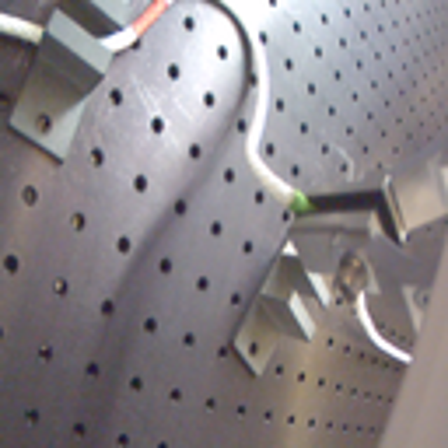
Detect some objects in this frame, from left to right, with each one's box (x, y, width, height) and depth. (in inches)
1. white cable: [0, 14, 42, 32]; 5.4 in
2. gray metal bracket: [10, 10, 102, 151]; 5.7 in
3. white cable: [102, 28, 34, 24]; 6.5 in
4. gray metal bracket: [234, 245, 95, 129]; 8.7 in

